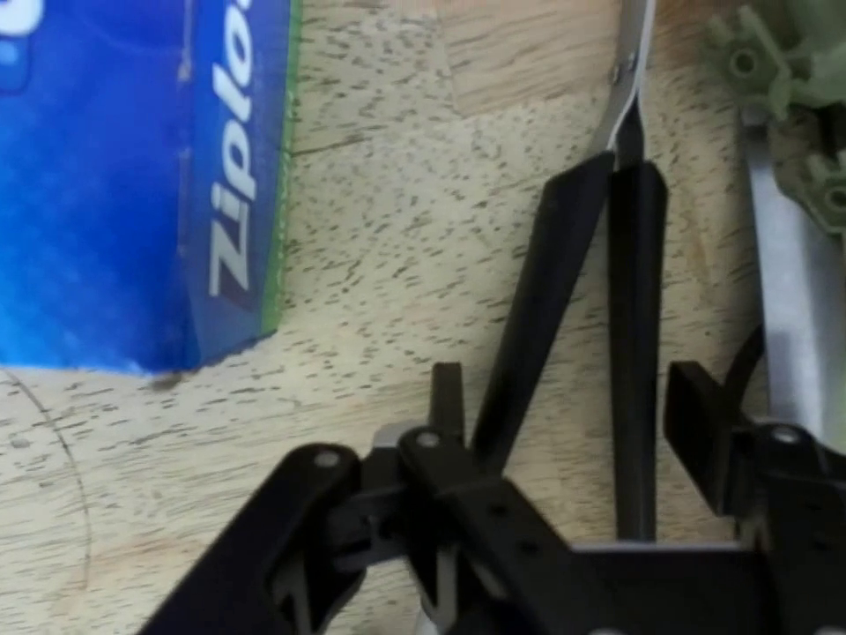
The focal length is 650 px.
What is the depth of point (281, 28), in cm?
14.7
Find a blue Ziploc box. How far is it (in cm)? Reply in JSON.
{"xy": [84, 194], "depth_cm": 9.0}
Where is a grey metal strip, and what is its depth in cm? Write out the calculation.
Location: (801, 310)
Endpoints: (761, 282), (843, 274)
Apparent size = sqrt((843 - 761)^2 + (282 - 274)^2) = 82 px
Actual size: about 2.1 cm
Distance from the camera = focal length * actual size / apparent size = 650 * 2.1 / 82 = 16.6 cm
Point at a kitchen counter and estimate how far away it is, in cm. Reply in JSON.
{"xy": [374, 264], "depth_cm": 17.0}
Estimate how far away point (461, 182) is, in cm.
16.9
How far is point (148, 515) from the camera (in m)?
0.17
